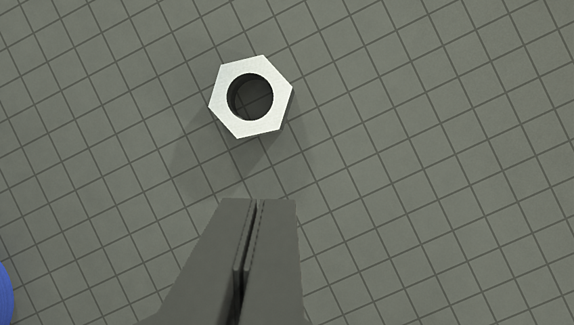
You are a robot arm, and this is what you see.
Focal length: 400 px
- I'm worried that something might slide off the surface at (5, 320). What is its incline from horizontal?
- about 90°
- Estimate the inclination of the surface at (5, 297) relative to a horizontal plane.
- about 90°
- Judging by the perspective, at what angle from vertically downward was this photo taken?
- about 5°
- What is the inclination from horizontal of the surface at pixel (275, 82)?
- about 0°
